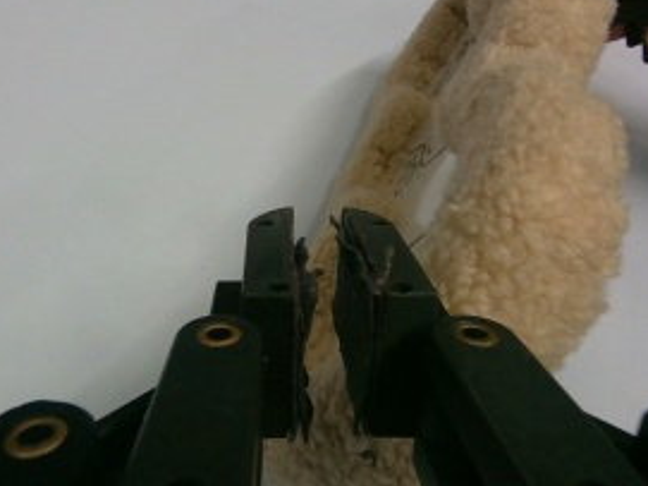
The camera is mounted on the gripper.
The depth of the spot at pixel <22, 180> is 9 inches.
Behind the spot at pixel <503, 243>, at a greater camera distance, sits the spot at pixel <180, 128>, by 7 inches.
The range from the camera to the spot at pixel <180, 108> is 11 inches.
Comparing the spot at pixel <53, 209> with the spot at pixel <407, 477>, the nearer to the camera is the spot at pixel <407, 477>.
